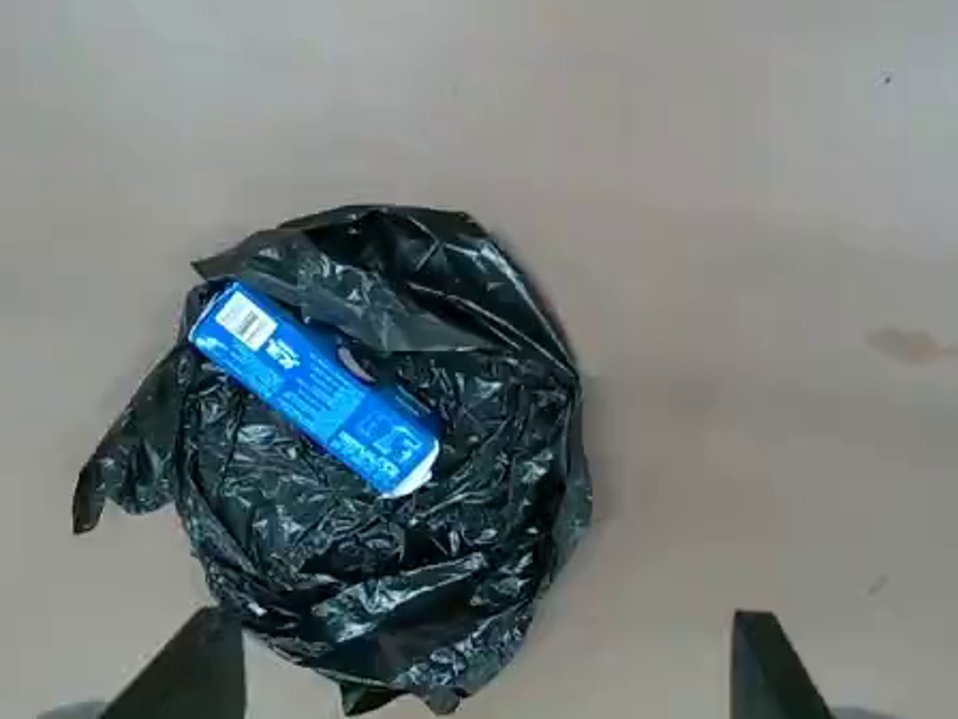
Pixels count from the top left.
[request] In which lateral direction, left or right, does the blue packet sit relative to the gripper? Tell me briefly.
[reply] Looks like left.
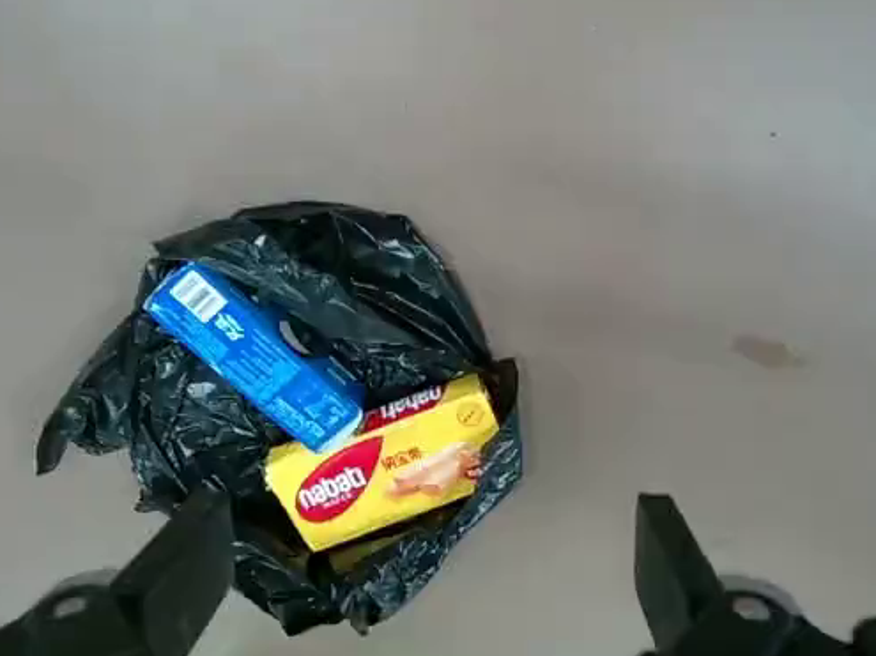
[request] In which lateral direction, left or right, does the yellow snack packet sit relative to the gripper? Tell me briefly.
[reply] Looks like left.
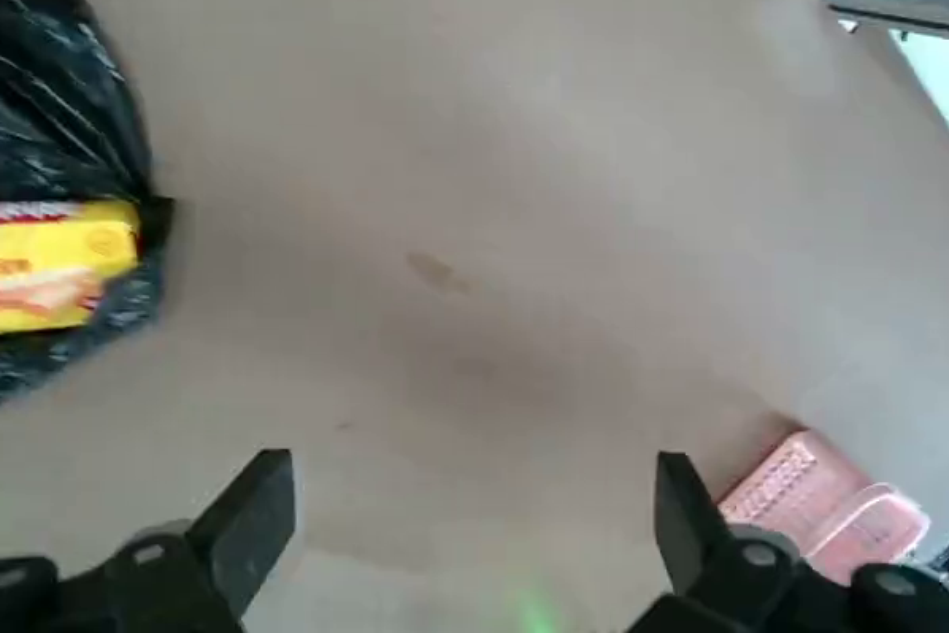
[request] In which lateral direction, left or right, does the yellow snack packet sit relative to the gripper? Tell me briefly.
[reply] Looks like left.
